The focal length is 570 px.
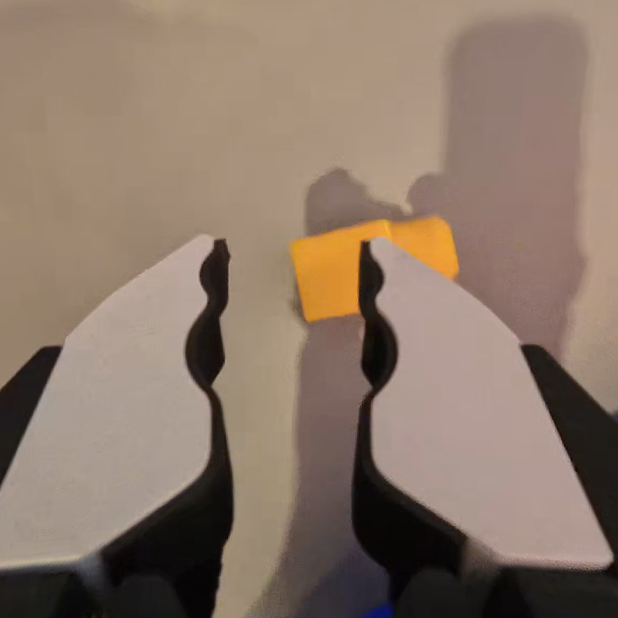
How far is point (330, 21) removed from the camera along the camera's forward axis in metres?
0.227

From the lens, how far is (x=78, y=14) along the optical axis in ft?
0.834

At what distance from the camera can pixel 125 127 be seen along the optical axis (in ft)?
0.840

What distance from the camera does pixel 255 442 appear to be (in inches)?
10.29

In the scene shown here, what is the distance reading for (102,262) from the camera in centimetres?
26.9

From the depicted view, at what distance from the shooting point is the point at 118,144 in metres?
0.258

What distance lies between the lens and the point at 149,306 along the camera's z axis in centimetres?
10.4

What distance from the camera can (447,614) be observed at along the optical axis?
0.196ft
